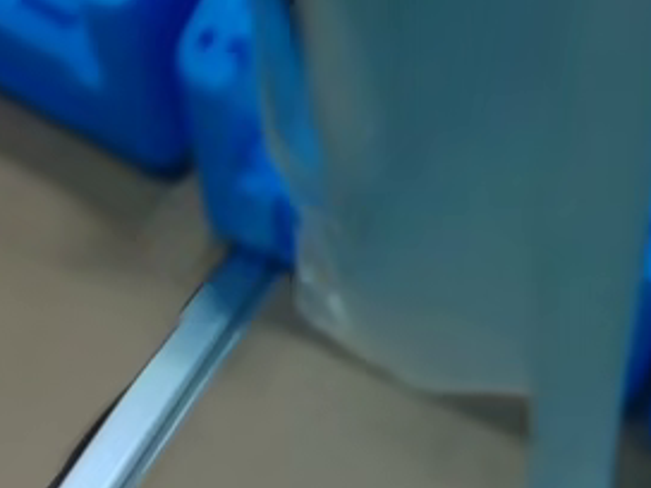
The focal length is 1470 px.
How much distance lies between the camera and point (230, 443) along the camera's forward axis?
45.1cm

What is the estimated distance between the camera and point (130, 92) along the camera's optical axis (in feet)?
1.487

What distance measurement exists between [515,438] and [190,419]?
0.100 metres

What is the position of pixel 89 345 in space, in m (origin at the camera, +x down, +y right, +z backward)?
(0.032, -0.073, -0.468)

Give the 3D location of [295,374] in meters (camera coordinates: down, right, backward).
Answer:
(0.041, -0.009, -0.465)

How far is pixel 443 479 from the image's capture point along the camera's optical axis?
1.466 feet

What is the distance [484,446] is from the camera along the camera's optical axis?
0.454 metres

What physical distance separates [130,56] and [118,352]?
0.095 metres

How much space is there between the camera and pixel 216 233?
494 millimetres

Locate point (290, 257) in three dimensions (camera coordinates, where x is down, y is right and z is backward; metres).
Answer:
(0.004, -0.011, -0.471)

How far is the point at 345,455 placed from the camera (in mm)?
450

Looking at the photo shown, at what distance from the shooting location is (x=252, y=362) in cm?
46.7

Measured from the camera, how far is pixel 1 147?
0.510 meters

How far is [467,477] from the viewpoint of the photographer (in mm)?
448
